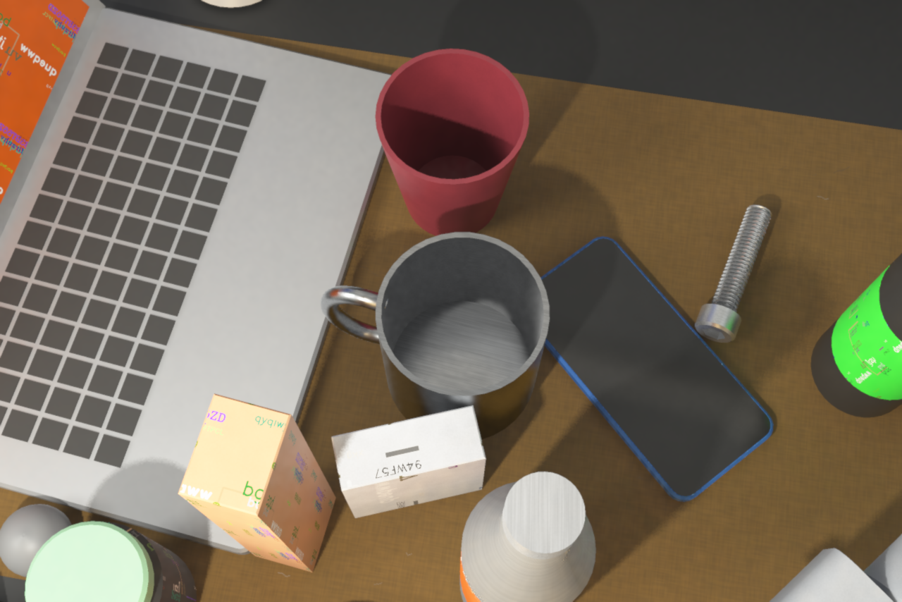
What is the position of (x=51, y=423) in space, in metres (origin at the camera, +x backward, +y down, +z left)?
(-0.649, 0.071, 0.231)

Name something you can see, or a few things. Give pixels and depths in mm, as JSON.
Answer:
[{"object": "ball", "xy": [29, 534], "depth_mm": 601}, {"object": "cup", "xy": [452, 137], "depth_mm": 701}]

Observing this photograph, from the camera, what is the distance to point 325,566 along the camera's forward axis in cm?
63.3

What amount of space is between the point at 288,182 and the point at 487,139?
0.128 metres

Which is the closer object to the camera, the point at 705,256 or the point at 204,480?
the point at 204,480

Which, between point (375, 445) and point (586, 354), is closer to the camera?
point (375, 445)

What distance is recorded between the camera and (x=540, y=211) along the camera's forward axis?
710 mm

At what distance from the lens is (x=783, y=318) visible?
68.5 centimetres

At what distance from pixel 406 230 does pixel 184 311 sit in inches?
5.70

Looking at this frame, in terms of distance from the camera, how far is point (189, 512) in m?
0.632

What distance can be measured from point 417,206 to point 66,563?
0.275 meters

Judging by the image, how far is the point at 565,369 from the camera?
2.198ft

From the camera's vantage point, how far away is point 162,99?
2.373 ft

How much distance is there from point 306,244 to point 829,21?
38.5cm

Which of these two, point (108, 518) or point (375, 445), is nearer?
point (375, 445)

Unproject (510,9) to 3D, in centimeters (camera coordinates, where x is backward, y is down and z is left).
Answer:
(-76.3, -19.8, -4.1)

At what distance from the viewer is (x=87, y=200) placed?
0.698 metres

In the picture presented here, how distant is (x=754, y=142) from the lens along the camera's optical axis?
72.7 centimetres
